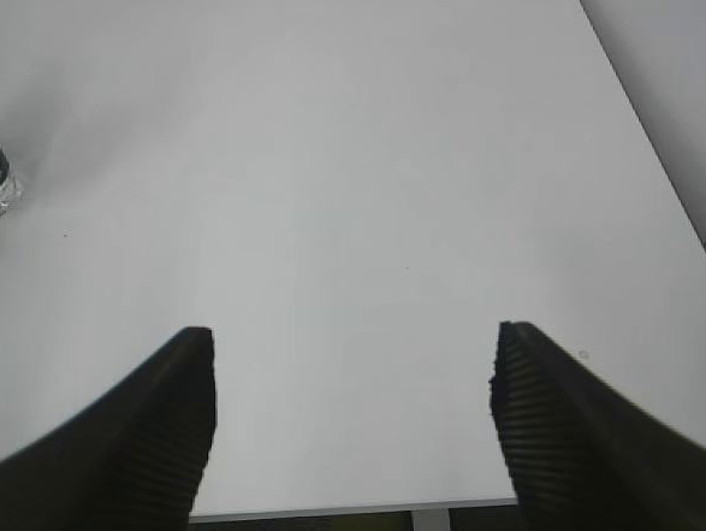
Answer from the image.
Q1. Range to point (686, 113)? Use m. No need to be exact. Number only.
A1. 0.47

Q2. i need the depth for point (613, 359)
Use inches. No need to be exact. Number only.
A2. 14

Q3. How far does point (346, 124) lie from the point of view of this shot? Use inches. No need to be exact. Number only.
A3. 20

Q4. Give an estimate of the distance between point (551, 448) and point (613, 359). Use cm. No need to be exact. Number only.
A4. 30

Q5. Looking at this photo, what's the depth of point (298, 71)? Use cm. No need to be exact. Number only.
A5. 54

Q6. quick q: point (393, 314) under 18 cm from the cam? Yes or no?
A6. no

